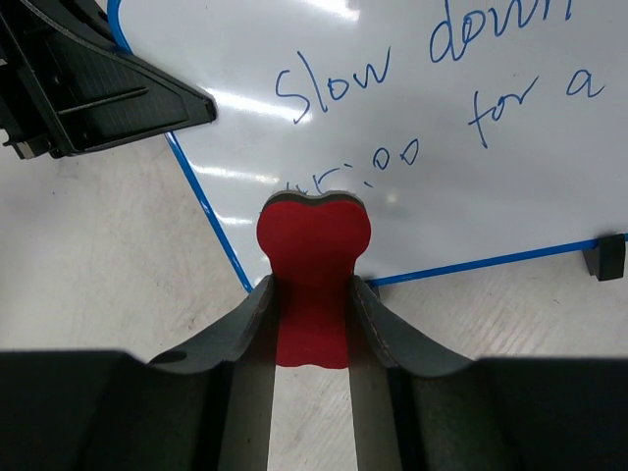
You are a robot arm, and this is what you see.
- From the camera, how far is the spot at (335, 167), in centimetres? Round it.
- 22 cm.
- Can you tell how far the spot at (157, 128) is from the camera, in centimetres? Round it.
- 21 cm.
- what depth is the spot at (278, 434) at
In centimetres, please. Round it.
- 30 cm.
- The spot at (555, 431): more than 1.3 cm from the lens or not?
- Yep.
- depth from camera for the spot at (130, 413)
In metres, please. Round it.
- 0.03 m.
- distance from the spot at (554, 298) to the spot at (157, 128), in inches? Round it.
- 11 in.
